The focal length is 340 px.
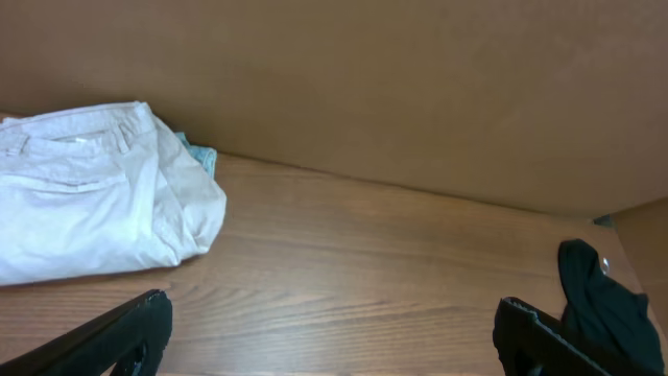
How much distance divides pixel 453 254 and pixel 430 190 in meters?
0.15

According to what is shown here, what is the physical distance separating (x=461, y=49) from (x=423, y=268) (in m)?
0.44

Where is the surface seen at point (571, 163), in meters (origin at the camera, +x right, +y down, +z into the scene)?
(0.479, -0.053, 0.683)

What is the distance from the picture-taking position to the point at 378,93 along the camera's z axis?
504 mm

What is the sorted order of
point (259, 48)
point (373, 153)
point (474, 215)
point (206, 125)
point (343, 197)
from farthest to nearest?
1. point (474, 215)
2. point (343, 197)
3. point (373, 153)
4. point (206, 125)
5. point (259, 48)

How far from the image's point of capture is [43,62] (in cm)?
46.2

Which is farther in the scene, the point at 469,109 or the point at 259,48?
the point at 469,109

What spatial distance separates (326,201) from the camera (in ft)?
2.28

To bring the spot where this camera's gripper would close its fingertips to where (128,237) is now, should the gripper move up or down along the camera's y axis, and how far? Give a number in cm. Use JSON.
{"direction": "down", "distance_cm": 2.8}

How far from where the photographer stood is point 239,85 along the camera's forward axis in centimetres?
49.4

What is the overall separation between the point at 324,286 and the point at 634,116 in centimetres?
58.5

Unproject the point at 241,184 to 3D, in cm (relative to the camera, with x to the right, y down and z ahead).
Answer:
(-18.0, -1.0, 64.7)

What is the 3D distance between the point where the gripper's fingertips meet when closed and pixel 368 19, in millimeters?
378

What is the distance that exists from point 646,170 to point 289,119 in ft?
2.47

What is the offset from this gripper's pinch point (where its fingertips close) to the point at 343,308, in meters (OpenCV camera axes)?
(0.015, 0.177, 0.503)

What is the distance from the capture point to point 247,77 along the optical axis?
0.48 meters

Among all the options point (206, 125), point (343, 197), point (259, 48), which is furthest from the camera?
point (343, 197)

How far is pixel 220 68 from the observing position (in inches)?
18.31

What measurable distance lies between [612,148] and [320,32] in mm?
596

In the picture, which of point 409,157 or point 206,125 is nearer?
point 206,125

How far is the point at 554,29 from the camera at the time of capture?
39.6 centimetres

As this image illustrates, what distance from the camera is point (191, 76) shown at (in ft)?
1.58

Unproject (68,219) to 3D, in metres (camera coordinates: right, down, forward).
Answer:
(-0.327, 0.037, 0.409)

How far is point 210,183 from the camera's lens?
529mm

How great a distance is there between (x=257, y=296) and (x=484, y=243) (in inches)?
21.12

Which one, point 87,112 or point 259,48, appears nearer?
point 259,48

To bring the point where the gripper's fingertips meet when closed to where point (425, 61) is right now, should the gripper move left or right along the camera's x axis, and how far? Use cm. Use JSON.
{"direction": "right", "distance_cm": 11.9}
